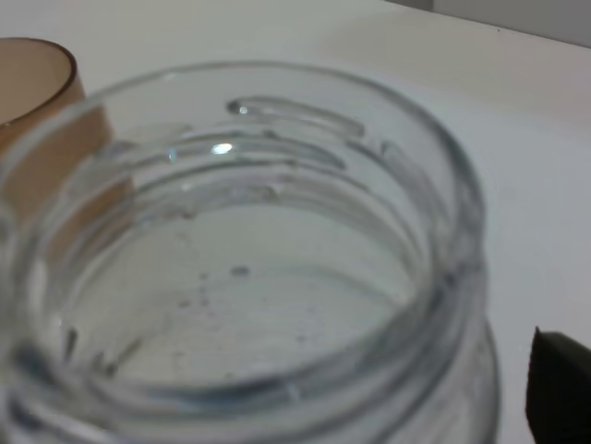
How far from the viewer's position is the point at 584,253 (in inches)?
9.45

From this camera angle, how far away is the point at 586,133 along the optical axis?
0.996 feet

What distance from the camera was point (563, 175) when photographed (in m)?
0.279

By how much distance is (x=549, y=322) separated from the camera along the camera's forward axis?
216 mm

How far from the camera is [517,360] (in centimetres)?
20.5

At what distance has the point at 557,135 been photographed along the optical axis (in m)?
0.304

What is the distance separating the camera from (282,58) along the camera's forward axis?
396 millimetres
